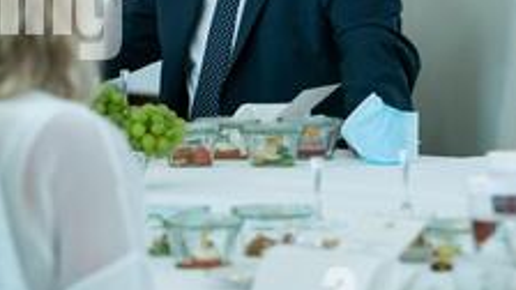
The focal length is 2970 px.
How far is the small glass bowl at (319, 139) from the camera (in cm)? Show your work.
Opposite edges: (298, 138), (340, 138)
Physical size ≈ 6.6 cm
Size in pixels = 340 − 298 = 42 px
Depth = focal length × physical size ÷ size in pixels = 2970 × 6.6 ÷ 42 = 466.7 cm
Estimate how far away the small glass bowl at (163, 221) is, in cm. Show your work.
Opposite edges: (147, 208), (209, 208)
Physical size ≈ 8.1 cm
Size in pixels = 209 − 147 = 62 px
Depth = focal length × physical size ÷ size in pixels = 2970 × 8.1 ÷ 62 = 388.0 cm
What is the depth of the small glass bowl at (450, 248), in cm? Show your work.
Opposite edges: (447, 218), (447, 271)
Physical size ≈ 6.6 cm
Size in pixels = 271 − 218 = 53 px
Depth = focal length × physical size ÷ size in pixels = 2970 × 6.6 ÷ 53 = 369.8 cm
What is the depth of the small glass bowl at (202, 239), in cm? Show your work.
Opposite edges: (164, 225), (241, 225)
Physical size ≈ 9.6 cm
Size in pixels = 241 − 164 = 77 px
Depth = focal length × physical size ÷ size in pixels = 2970 × 9.6 ÷ 77 = 370.3 cm
